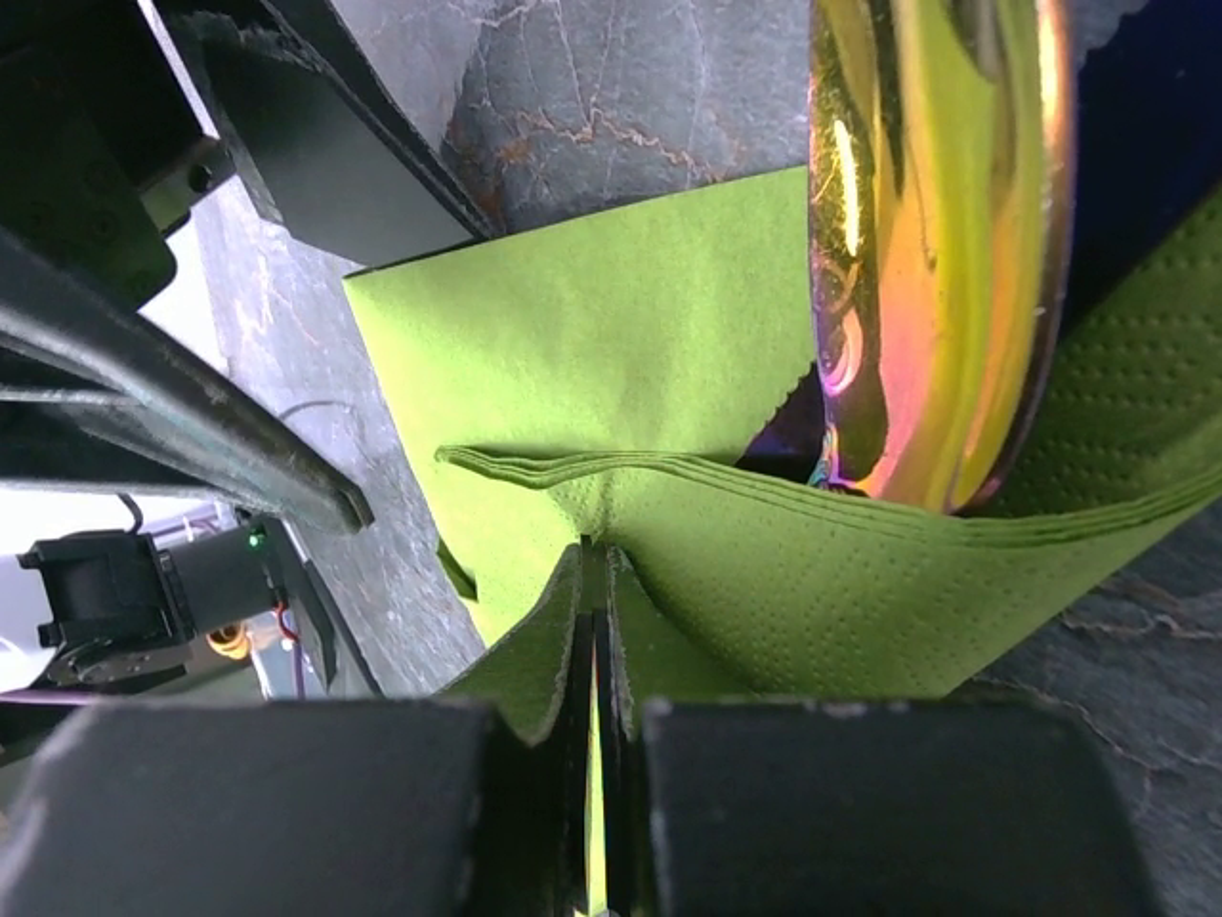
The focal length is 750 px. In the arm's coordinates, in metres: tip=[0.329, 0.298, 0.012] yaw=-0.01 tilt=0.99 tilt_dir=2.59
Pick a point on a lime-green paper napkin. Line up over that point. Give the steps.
Lime-green paper napkin: at (629, 323)
Where the gripper would land: (597, 564)
Offset right in the picture ≈ 0.009 m
Offset up in the picture ≈ 0.050 m
Picture right, in the arm's axes = (cos(yaw), sin(yaw)) = (cos(-0.01), sin(-0.01)) = (1.000, -0.010)
Picture up, in the arm's axes = (-sin(yaw), cos(yaw)) = (0.010, 1.000)
Move = offset right * picture right + offset up * picture up = 0.009 * (1.000, -0.010) + 0.050 * (0.010, 1.000) = (0.009, 0.050) m
Goal = tip + move = (0.329, 0.298) + (0.009, 0.050) = (0.338, 0.348) m
Length of the move = sqrt(0.009^2 + 0.050^2) = 0.051 m
Already lined up (within 0.02 m)? 0.051 >= 0.02, so no
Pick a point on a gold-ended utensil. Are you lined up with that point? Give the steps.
Gold-ended utensil: at (919, 249)
Where the gripper would land: (597, 564)
Offset right in the picture ≈ 0.067 m
Offset up in the picture ≈ 0.070 m
Picture right, in the arm's axes = (cos(yaw), sin(yaw)) = (cos(-0.01), sin(-0.01)) = (1.000, -0.010)
Picture up, in the arm's axes = (-sin(yaw), cos(yaw)) = (0.010, 1.000)
Move = offset right * picture right + offset up * picture up = 0.067 * (1.000, -0.010) + 0.070 * (0.010, 1.000) = (0.068, 0.069) m
Goal = tip + move = (0.329, 0.298) + (0.068, 0.069) = (0.397, 0.367) m
Length of the move = sqrt(0.068^2 + 0.069^2) = 0.097 m
Lined up (within 0.02 m)? 0.097 >= 0.02, so no
